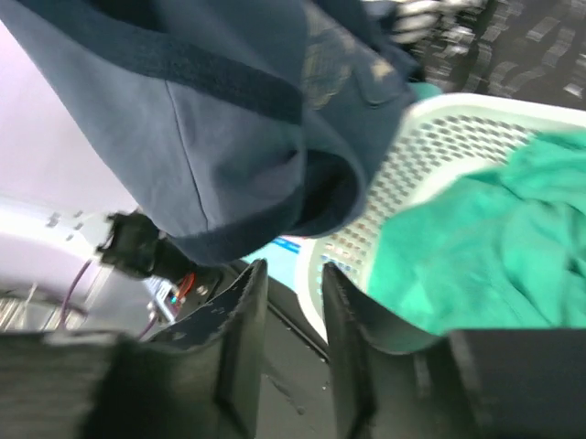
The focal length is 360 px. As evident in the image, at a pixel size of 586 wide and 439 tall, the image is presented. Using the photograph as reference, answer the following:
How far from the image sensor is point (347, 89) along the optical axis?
292 millimetres

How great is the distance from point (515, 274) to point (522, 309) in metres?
0.020

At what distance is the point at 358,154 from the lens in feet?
1.051

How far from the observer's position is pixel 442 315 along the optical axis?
222 millimetres

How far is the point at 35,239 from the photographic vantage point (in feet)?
1.479

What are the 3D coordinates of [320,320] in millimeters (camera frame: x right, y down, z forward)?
(20, 84, 309)

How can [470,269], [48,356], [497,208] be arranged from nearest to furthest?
1. [48,356]
2. [470,269]
3. [497,208]

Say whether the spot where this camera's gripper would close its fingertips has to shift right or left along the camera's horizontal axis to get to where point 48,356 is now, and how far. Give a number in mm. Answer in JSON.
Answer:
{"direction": "left", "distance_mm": 21}

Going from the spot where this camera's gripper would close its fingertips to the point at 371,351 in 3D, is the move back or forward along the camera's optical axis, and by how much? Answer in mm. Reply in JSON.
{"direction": "back", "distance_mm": 91}

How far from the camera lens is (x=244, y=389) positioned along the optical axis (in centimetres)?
8.5

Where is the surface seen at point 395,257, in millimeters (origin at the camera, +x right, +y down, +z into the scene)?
(86, 30, 314)

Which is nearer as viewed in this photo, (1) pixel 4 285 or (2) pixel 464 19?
(2) pixel 464 19

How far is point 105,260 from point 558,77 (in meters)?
0.575

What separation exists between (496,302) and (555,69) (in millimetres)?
295

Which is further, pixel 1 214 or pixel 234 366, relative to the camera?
pixel 1 214

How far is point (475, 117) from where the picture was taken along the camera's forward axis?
305 mm

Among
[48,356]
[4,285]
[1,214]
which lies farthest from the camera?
[4,285]

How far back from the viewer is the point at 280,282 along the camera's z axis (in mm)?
468

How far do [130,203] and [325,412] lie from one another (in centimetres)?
66.7

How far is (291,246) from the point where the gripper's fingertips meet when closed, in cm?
32.7

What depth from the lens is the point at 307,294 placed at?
0.330 metres

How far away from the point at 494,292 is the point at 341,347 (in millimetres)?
149

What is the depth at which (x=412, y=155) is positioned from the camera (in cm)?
36.0

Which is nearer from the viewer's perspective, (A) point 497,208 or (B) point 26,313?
(A) point 497,208

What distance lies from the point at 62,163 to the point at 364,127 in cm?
66.5

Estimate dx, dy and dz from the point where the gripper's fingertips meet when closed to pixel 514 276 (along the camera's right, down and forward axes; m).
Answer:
(0.121, 0.010, 0.045)

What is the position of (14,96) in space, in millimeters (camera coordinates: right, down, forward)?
(-502, -226, 631)
